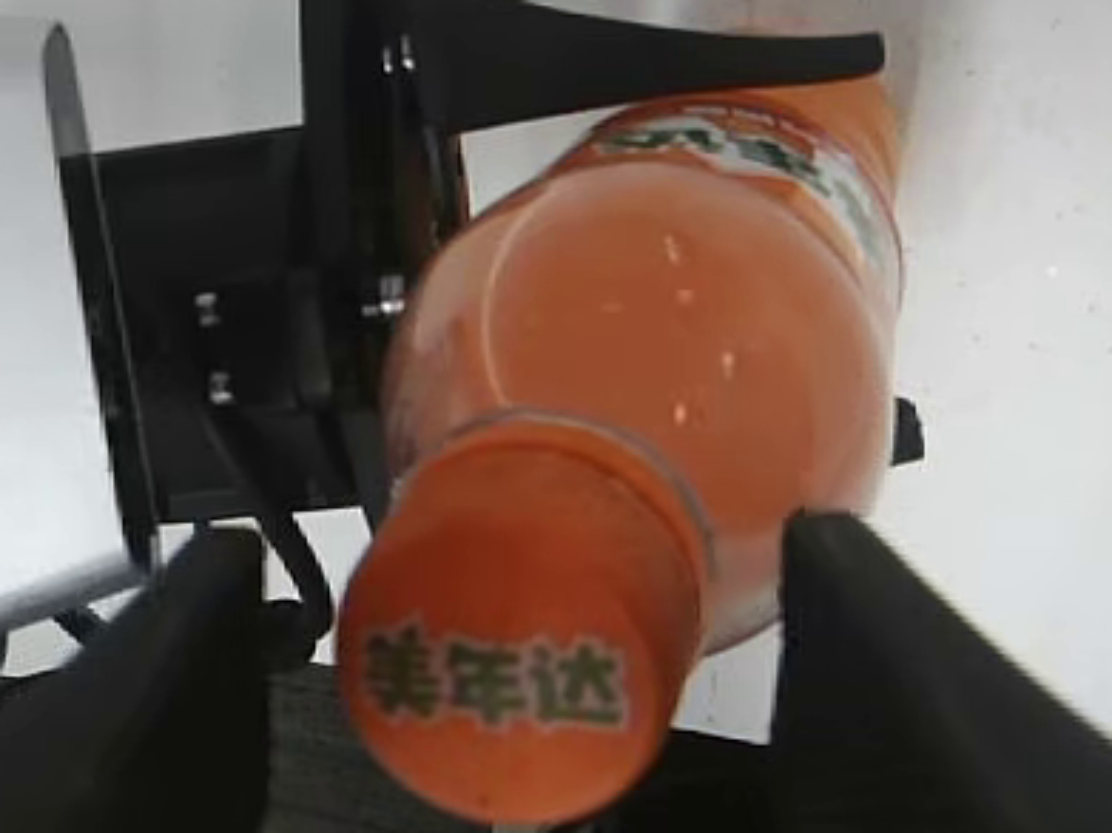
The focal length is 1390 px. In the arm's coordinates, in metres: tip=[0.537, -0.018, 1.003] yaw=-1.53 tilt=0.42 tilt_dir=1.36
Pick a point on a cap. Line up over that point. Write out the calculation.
Cap: at (519, 680)
Spot straight below the gripper: (525, 621)
Error right in the image ≈ 0.004 m
Error up in the image ≈ 0.003 m
Image right, in the arm's axes = (cos(yaw), sin(yaw)) = (cos(-1.53), sin(-1.53)) = (0.041, -0.999)
Image up, in the arm's axes = (-sin(yaw), cos(yaw)) = (0.999, 0.041)
Move = error right × image right + error up × image up = 0.004 × (0.041, -0.999) + 0.003 × (0.999, 0.041) = (0.003, -0.004) m
New position = tip + move = (0.537, -0.018) + (0.003, -0.004) = (0.540, -0.022) m
Length of the move = √(0.003² + (-0.004)²) = 0.005 m
Lined up before moving (within 0.02 m)? 0.005 < 0.02, so yes
